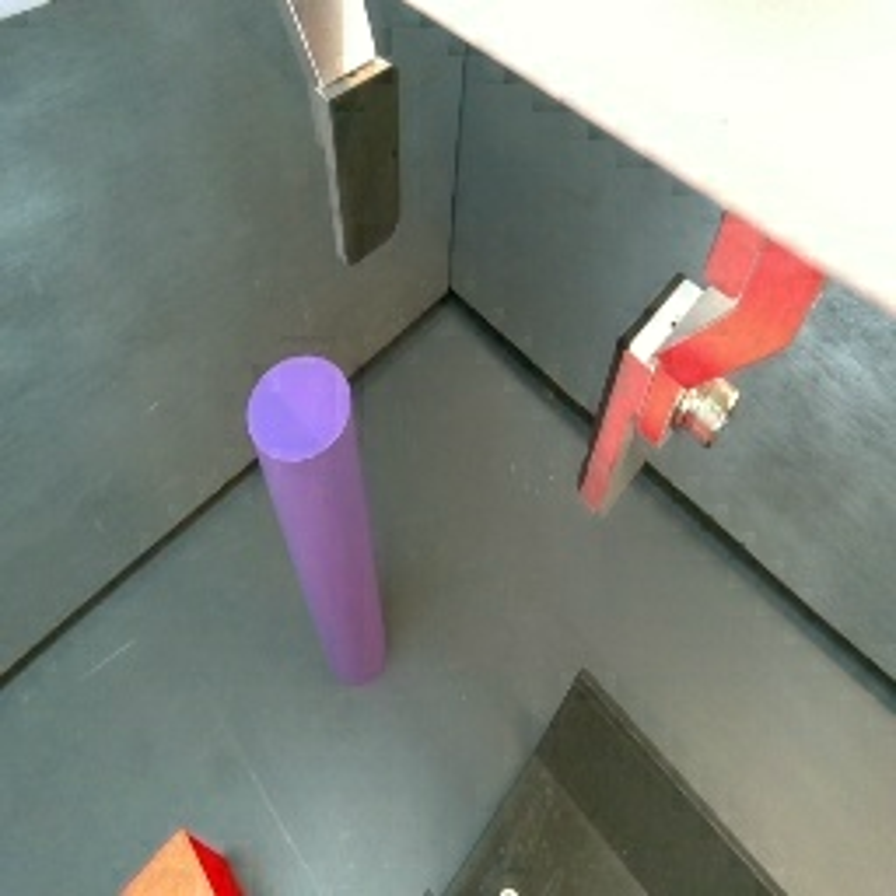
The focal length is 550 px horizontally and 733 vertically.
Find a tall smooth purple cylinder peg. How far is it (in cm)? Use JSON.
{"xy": [299, 421], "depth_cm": 16.7}
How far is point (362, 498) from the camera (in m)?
0.198
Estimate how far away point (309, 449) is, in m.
0.163
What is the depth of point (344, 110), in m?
0.123
